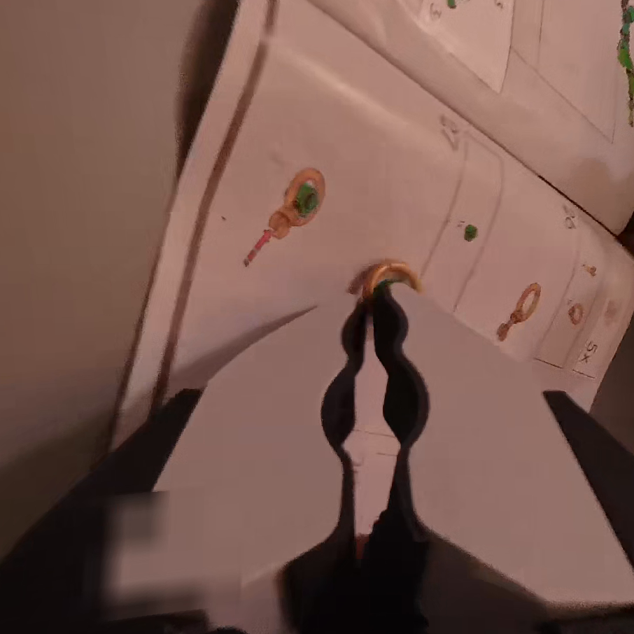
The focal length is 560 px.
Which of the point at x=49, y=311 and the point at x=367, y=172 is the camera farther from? The point at x=367, y=172
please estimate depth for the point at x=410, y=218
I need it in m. ~0.154 metres
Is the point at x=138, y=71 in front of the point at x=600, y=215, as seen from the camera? Yes
